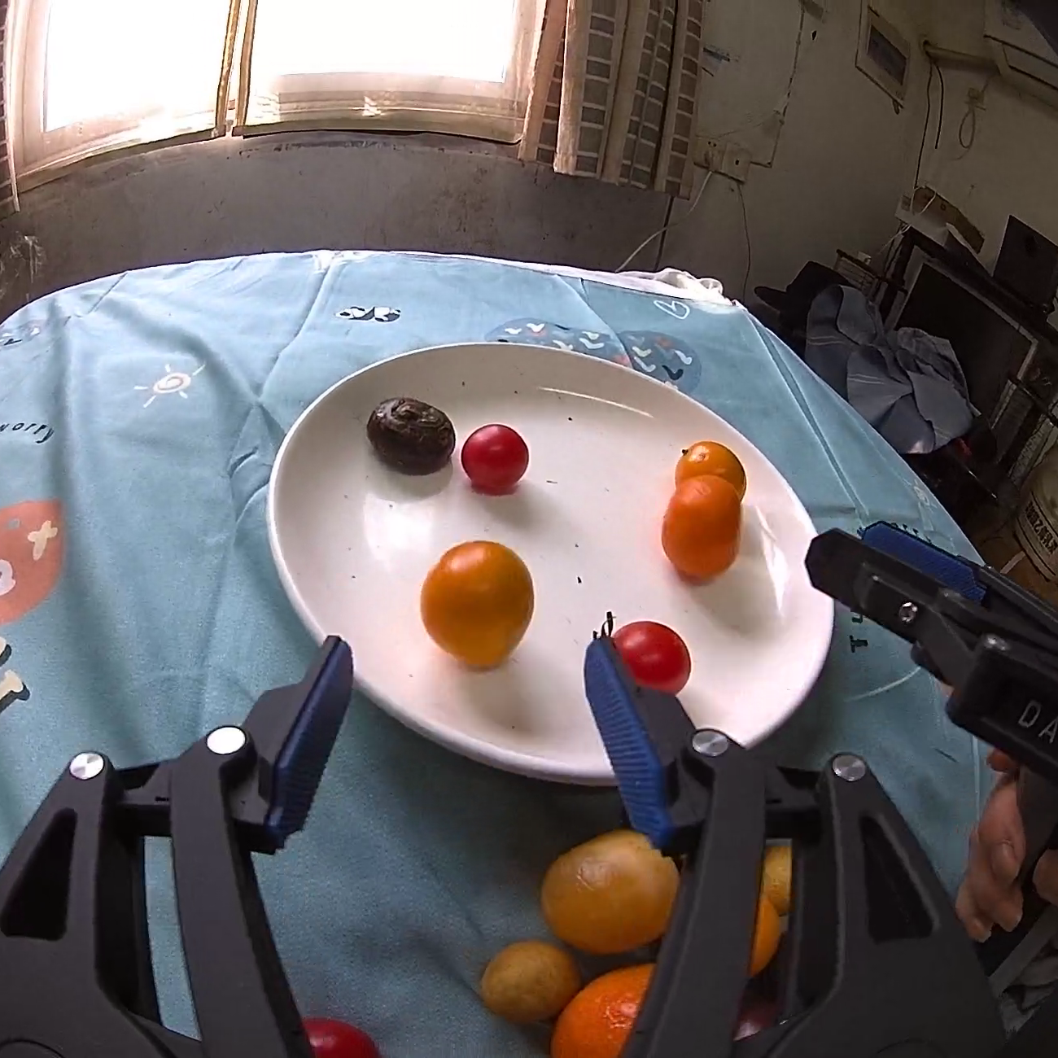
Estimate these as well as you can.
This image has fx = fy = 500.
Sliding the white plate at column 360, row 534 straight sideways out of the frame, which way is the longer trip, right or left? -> right
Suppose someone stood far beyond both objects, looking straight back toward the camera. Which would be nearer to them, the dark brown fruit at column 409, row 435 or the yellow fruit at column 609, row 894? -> the dark brown fruit
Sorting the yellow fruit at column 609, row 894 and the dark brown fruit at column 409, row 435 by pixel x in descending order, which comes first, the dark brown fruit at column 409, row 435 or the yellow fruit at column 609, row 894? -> the yellow fruit
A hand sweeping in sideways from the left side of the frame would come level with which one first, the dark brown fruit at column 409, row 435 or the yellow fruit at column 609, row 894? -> the dark brown fruit
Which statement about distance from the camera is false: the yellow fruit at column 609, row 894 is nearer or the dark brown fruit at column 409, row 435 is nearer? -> the dark brown fruit is nearer
